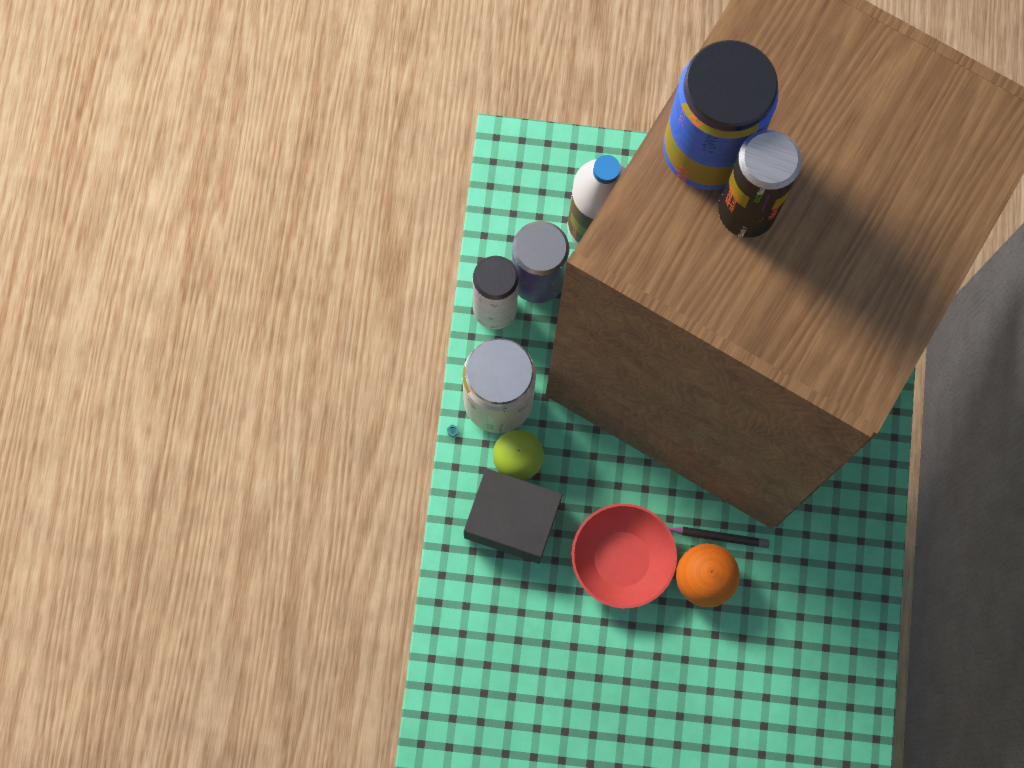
is the can @ (759, 183) further away than 1 m from cam
Answer yes or no.
Answer:
yes
Need depth of the jar @ (498, 385) from the camera. Tell me briefly.
Answer:
Somewhere near 1.89 m.
what is distance of the bowl @ (624, 555) to the camera
Tell me briefly.
Answer:
Depth: 1.99 m.
depth from camera for point (473, 319)
Answer in a sentence.
Answer:
That's 2.06 m.
Which has the lower depth value, point (9, 178) or point (611, 586)? Answer in a sentence.
Answer:
The closer one is point (611, 586).
I need to know: is point (411, 553) nearer the camera than point (480, 205) is? Answer yes or no.
Answer:
no
